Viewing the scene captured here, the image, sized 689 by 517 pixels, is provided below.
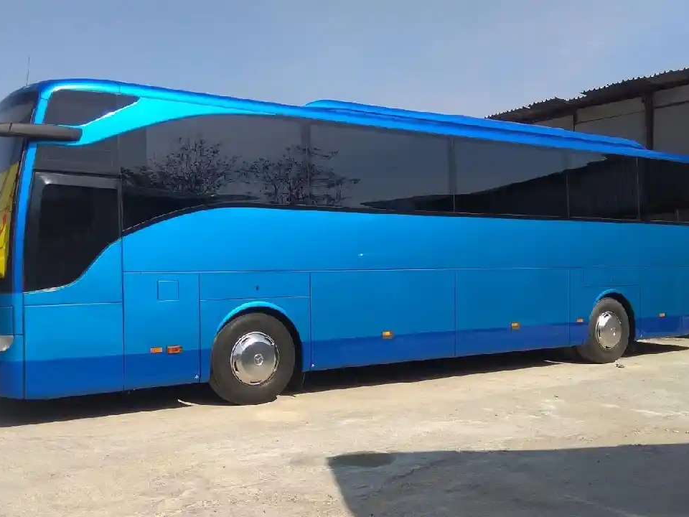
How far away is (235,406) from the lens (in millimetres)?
7928

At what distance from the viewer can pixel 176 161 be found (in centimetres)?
744

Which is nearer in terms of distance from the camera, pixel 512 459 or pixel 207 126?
pixel 512 459

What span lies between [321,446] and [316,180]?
3358mm

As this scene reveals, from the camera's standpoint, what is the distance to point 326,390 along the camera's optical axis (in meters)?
9.24

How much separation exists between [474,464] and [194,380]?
3211 mm

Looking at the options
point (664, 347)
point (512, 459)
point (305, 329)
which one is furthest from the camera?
point (664, 347)

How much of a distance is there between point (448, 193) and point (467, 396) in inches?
105

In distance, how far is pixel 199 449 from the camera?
6.13m

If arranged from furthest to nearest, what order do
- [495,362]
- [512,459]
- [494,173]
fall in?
[495,362]
[494,173]
[512,459]

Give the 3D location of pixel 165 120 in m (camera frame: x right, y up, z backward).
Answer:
(-1.86, 1.43, -7.37)

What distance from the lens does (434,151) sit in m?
9.47

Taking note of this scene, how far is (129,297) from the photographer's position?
7133 millimetres

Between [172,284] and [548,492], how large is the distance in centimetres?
421

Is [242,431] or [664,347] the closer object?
[242,431]

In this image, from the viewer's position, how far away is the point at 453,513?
15.4 ft

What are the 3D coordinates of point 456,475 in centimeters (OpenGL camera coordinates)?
(85, -165, -547)

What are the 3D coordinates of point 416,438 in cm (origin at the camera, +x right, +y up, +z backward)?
(66, -165, -660)

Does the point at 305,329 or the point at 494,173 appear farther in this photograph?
the point at 494,173

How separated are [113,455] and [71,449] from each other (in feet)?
1.59

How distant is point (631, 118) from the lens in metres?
19.2

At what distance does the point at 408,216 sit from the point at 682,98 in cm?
1178

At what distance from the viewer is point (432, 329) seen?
31.5ft
